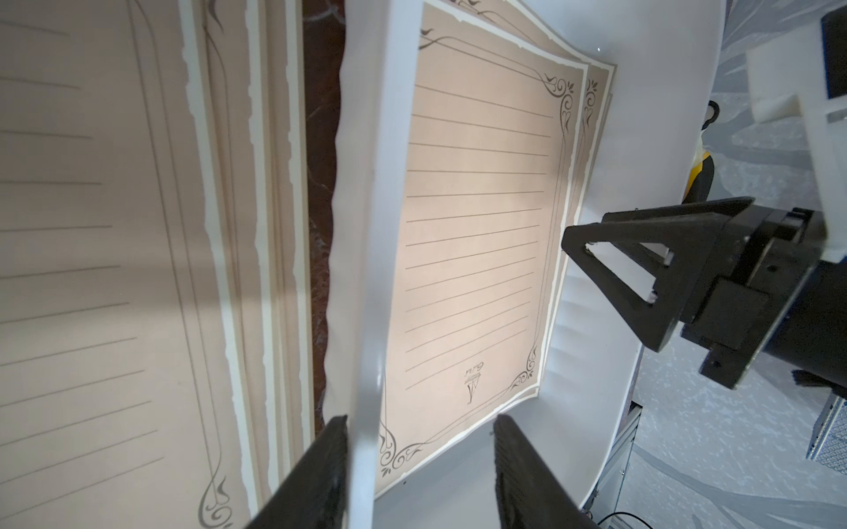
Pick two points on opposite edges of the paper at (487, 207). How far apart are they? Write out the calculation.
Actual size ≈ 25.4 cm
Endpoints: (463, 431), (506, 32)
Apparent size = √((506 − 463)² + (431 − 32)²) = 401 px
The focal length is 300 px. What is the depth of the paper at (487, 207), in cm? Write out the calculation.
Depth = focal length × actual size ÷ apparent size = 300 × 25.4 ÷ 401 = 19.0 cm
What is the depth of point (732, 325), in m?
0.127
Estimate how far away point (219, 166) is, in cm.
10.2
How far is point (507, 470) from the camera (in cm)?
7.9
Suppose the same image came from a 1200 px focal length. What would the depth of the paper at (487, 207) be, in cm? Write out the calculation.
Depth = focal length × actual size ÷ apparent size = 1200 × 25.4 ÷ 401 = 76.0 cm
